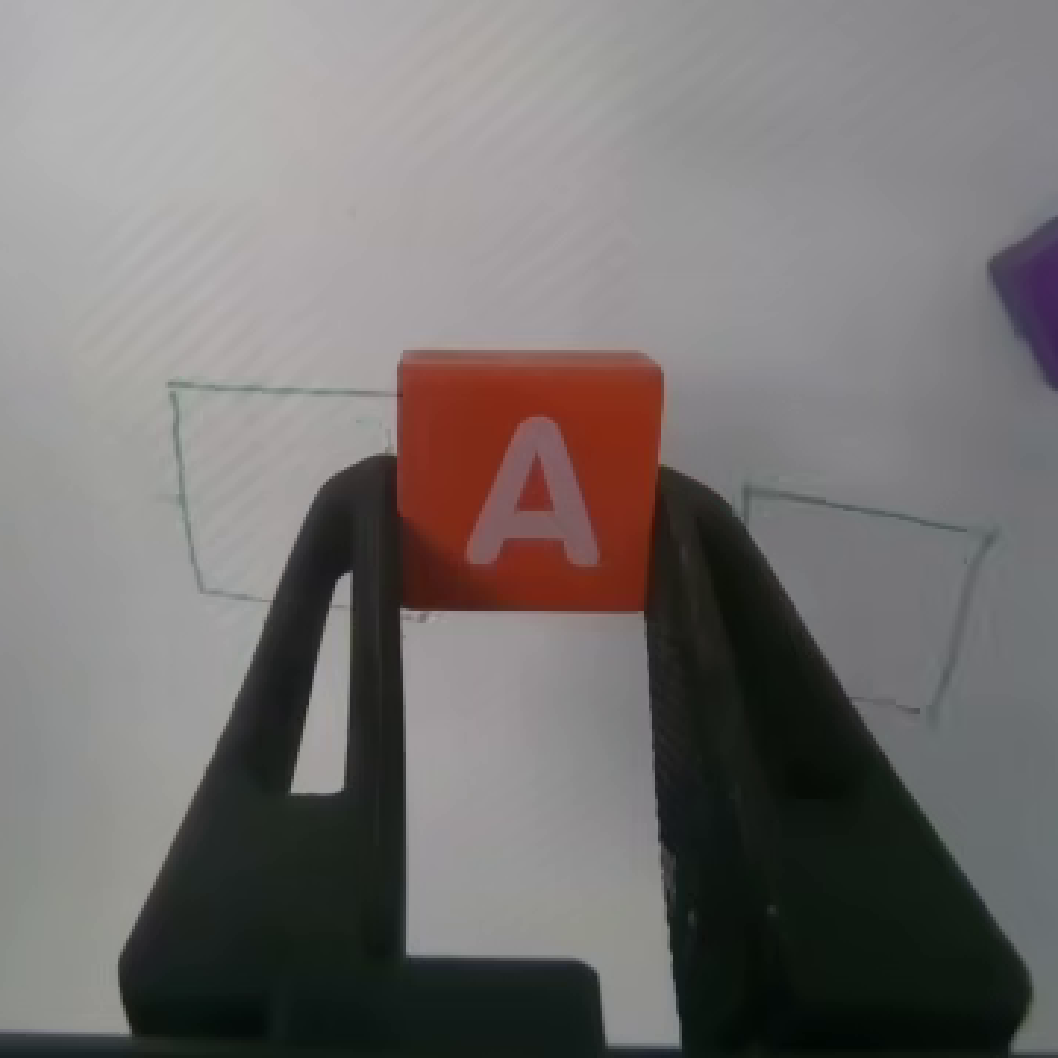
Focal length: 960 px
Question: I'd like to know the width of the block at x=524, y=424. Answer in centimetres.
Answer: approximately 3.1 centimetres

